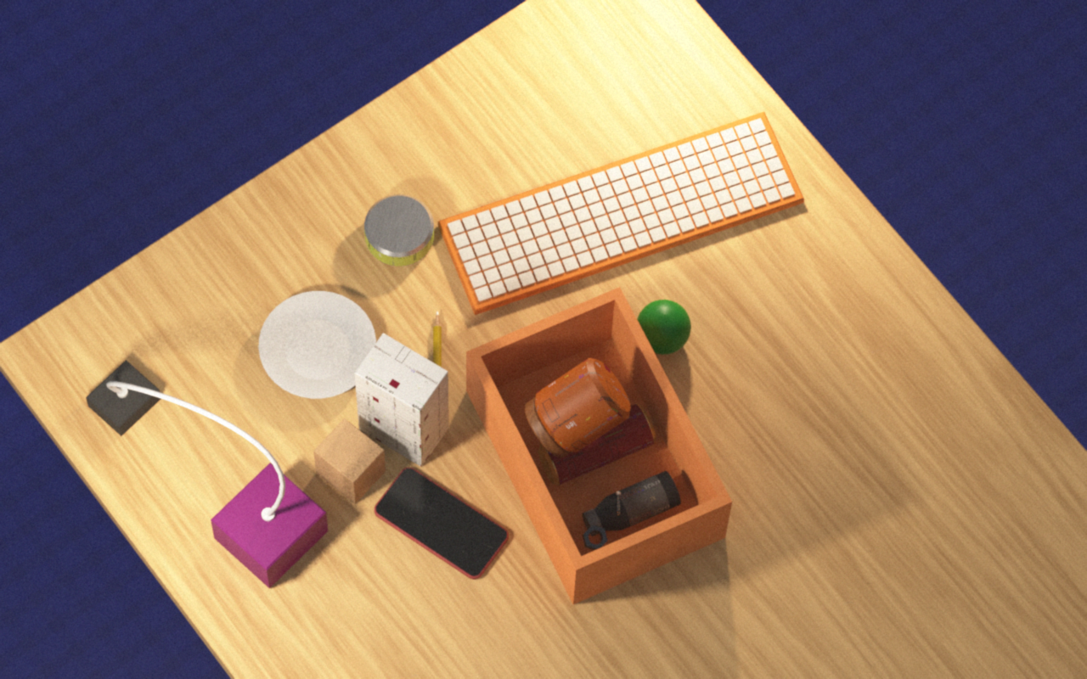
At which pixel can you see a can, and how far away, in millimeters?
[601,448], 4204 millimeters

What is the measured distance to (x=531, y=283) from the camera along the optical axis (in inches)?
170.38

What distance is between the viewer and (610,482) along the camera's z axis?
424.0cm

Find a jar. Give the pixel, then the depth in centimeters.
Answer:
(577, 408), 411.8 centimeters

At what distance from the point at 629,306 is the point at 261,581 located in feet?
1.778

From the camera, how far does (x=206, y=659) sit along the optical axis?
5051 millimetres

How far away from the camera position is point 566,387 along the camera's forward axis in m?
4.129

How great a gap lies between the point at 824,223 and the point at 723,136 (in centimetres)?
16.7

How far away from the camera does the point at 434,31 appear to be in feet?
17.918

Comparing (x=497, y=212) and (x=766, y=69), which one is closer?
(x=497, y=212)

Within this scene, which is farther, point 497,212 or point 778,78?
point 778,78

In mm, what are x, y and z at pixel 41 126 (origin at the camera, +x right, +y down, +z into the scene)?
(-760, -322, 5383)

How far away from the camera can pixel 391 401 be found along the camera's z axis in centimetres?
411.1

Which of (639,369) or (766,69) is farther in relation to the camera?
(766,69)

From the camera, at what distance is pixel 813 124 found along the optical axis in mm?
5411

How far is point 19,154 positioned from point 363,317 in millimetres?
1232

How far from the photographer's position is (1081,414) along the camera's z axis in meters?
5.228

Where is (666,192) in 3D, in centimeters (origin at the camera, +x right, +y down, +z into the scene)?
(15.1, -18.1, 437.9)

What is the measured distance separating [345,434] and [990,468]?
774 millimetres
